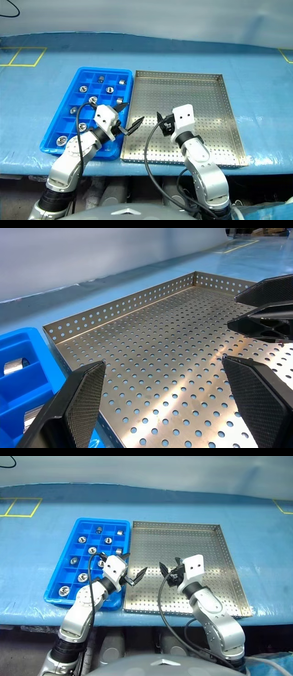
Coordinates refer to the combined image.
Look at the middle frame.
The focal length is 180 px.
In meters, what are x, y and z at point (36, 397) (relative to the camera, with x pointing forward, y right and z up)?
(0.166, -0.102, -0.055)

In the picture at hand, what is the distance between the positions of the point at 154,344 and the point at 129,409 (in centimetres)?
12.2

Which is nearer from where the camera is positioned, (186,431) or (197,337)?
(186,431)

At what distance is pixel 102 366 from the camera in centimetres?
9.9

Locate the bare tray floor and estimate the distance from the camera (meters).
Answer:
(174, 346), 0.292 meters

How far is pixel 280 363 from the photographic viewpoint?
25.0 centimetres

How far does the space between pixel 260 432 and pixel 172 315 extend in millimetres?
314

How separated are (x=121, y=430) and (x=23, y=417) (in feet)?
0.302

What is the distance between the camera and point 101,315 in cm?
35.9

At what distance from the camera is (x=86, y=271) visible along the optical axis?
1.986ft

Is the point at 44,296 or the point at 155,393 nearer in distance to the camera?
the point at 155,393

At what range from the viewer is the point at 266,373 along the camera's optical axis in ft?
0.241

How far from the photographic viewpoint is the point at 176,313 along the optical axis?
38.0cm

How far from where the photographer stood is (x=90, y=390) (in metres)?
0.082

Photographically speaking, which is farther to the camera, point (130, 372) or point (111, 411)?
point (130, 372)

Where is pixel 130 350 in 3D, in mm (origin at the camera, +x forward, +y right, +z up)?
(292, -26, -18)

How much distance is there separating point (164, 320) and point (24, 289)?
429 millimetres

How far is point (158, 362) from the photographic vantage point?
265 millimetres
